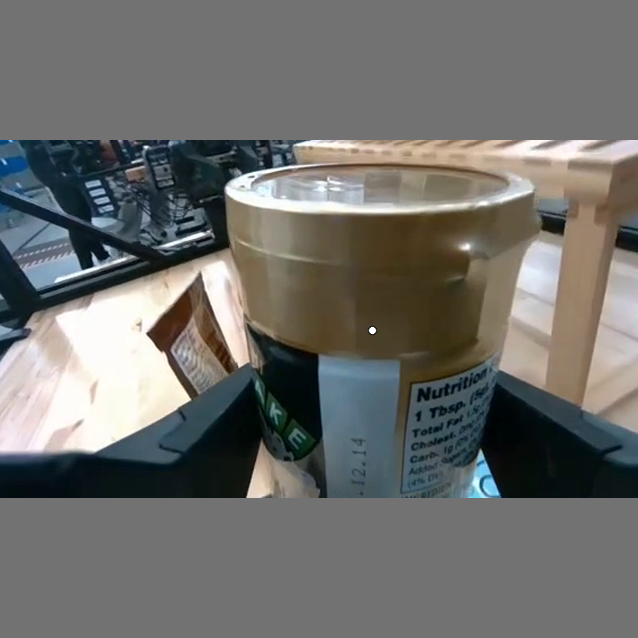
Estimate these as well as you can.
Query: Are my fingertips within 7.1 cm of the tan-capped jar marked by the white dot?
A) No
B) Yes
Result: B)
